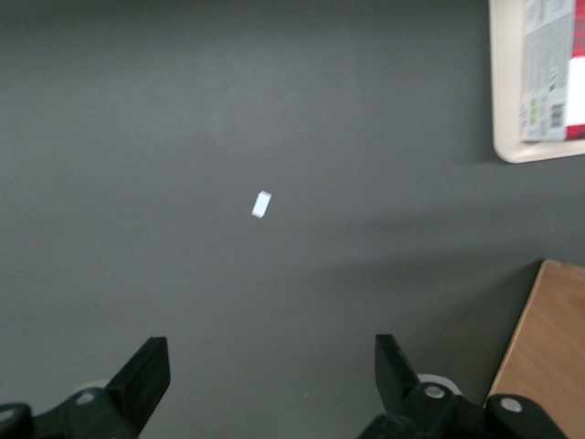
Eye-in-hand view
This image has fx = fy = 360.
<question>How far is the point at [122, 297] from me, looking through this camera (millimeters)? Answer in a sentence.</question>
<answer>Seen from the camera, the point at [122, 297] lies at a depth of 614 millimeters.</answer>
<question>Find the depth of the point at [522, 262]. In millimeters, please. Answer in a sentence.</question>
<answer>In camera coordinates, the point at [522, 262] has a depth of 549 millimeters.</answer>
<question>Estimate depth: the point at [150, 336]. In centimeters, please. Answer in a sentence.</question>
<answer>Measured from the camera, the point at [150, 336] is 62.6 centimeters away.</answer>
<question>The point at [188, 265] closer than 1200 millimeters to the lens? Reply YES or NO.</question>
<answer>YES</answer>
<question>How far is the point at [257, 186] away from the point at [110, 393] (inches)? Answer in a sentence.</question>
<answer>The straight-line distance between the point at [257, 186] and the point at [110, 393] is 18.0 inches.</answer>
